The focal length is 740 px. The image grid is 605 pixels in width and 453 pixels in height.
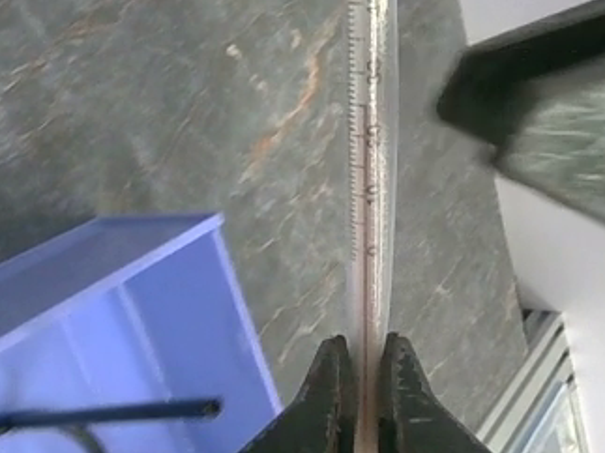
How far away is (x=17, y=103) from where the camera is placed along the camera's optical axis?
0.292 m

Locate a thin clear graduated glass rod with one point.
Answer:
[366, 96]

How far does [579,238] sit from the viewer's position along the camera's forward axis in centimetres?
61.9

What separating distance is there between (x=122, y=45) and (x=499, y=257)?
0.363m

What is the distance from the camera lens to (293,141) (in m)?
0.404

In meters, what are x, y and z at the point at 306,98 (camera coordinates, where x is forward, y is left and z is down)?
(0.412, -0.003, -0.070)

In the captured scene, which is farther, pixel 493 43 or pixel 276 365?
pixel 276 365

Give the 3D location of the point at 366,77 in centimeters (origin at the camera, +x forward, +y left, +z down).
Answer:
(10.5, -0.9, -2.1)

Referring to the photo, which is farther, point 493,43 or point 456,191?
point 456,191

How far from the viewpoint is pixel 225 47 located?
36.8 centimetres

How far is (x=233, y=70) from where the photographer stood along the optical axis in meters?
0.372

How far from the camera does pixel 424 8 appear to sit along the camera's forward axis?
1.641 feet

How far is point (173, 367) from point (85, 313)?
1.75 inches

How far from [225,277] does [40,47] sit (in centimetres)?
11.6

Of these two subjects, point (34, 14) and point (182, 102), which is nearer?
point (34, 14)

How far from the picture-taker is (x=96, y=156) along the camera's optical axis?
1.036ft

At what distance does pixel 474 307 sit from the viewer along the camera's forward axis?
21.81 inches

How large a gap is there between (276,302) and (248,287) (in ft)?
0.071
